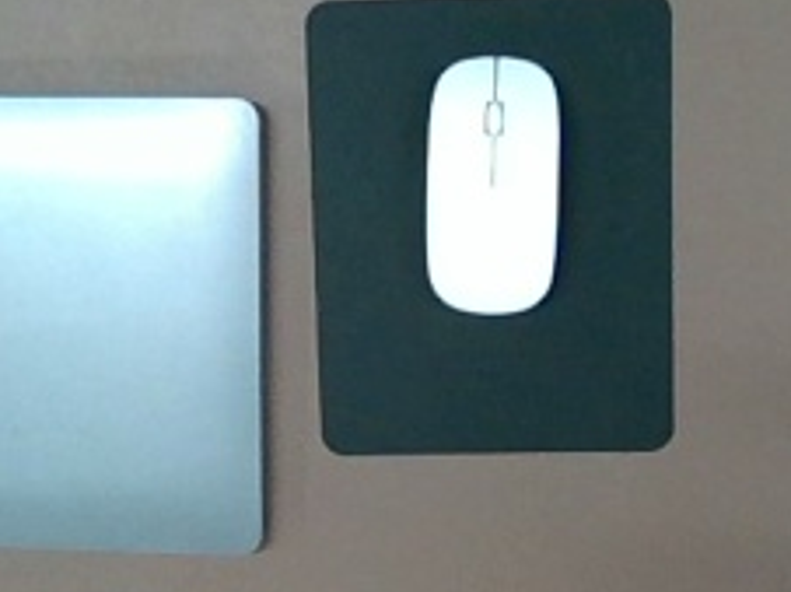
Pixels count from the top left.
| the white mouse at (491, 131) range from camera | 60.0 cm |
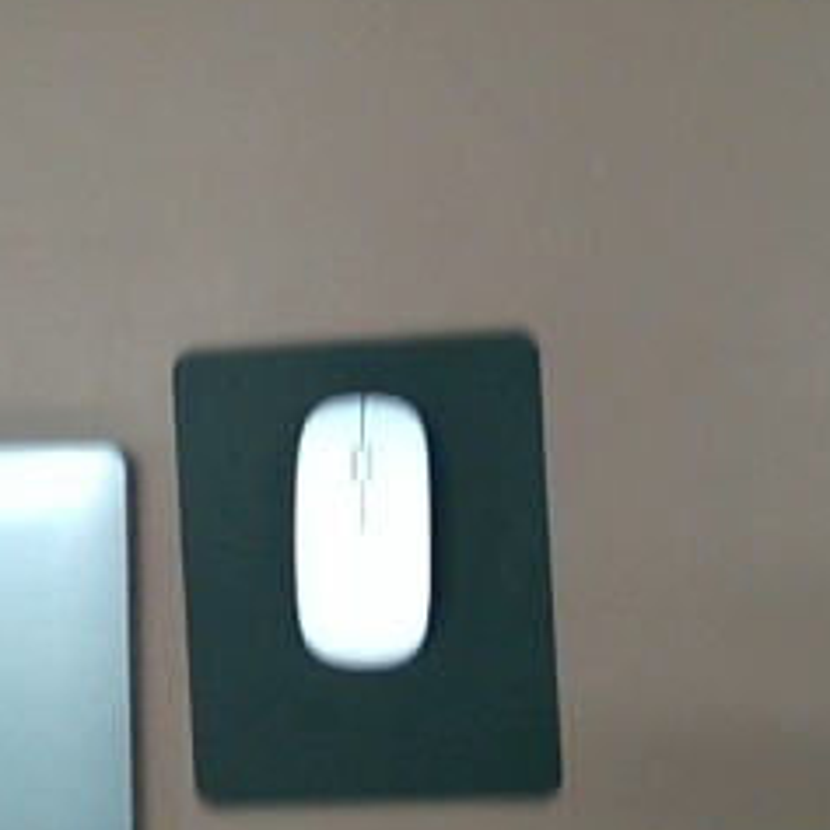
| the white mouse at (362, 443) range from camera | 59.0 cm |
